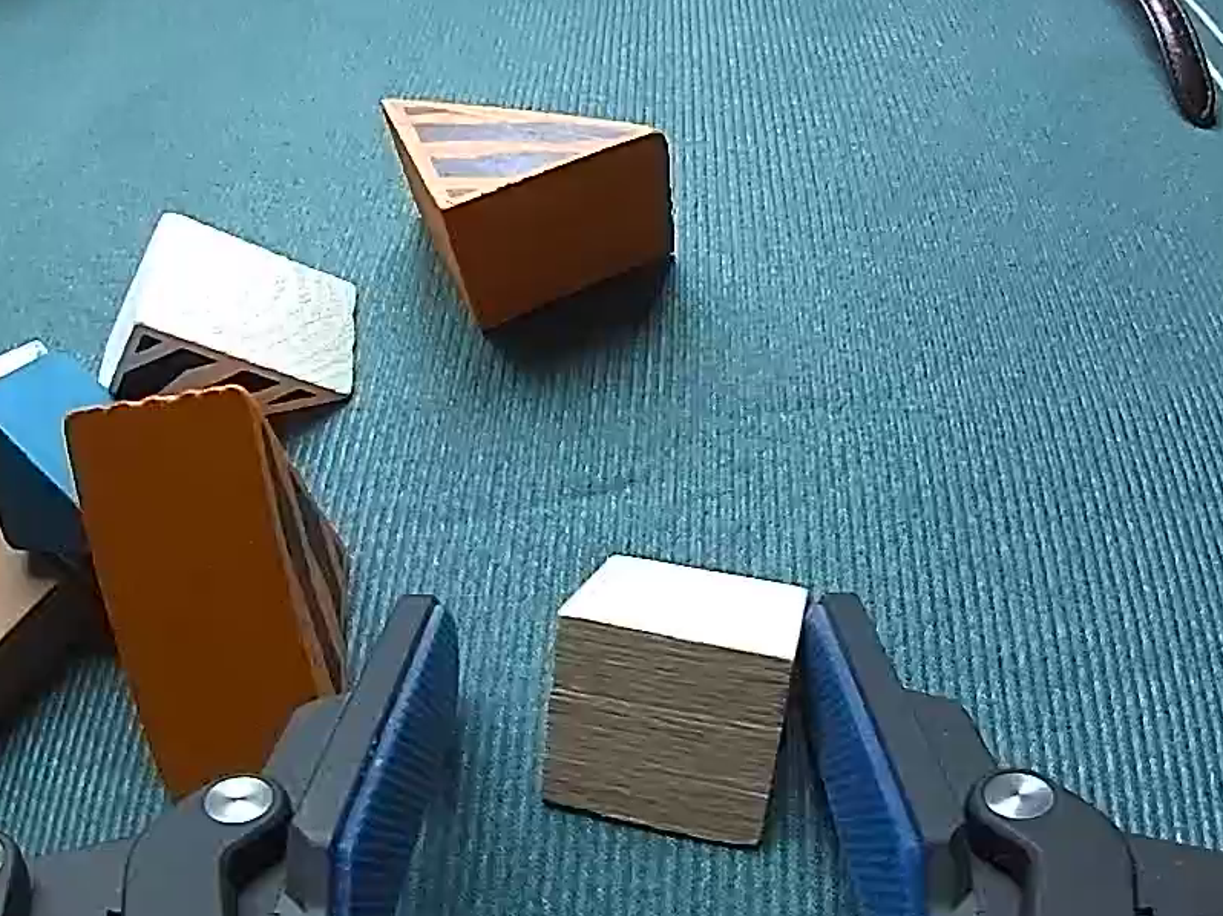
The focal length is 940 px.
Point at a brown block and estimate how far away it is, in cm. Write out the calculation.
Position in the image: (540, 204)
Endpoints: (424, 219), (654, 129)
Size in pixels = √((654 - 424)² + (219 - 129)²) = 247 px
Actual size ≈ 4.1 cm
Depth = focal length · actual size / size in pixels = 940 · 4.1 / 247 = 15.6 cm
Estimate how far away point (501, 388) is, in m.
0.161
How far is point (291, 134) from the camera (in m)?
0.219
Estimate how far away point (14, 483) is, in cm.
12.2
